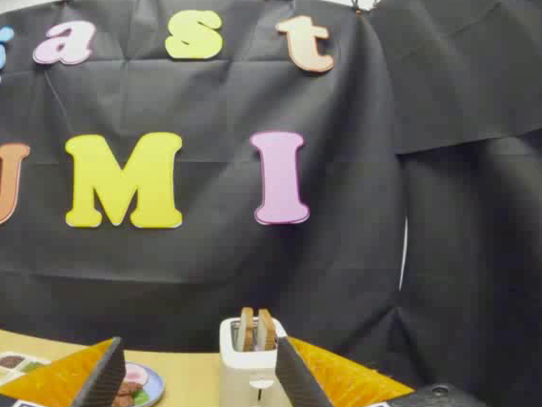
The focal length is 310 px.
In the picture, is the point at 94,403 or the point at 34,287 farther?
the point at 34,287

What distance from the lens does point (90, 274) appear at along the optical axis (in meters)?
0.736

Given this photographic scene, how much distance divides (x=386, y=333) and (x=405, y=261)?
0.936 ft

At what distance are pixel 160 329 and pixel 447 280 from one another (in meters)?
0.831

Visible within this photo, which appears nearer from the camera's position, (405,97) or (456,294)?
(456,294)

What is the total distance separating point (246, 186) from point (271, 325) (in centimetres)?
48.3

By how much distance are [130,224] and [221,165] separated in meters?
0.321

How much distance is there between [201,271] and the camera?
0.824 m

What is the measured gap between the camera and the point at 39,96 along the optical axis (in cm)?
71.7

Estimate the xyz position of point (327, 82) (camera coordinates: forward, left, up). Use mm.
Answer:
(923, -199, 447)

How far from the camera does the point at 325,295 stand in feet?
2.969

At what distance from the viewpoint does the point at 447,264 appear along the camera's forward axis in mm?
732

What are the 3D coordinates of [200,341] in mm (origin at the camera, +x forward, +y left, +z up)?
(811, 192, -473)

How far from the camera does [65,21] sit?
73.4 cm

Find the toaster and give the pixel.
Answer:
[252, 379]

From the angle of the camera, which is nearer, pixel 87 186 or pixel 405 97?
pixel 87 186

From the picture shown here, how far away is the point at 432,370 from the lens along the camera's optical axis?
2.230ft

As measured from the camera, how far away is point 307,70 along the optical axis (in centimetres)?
92.6
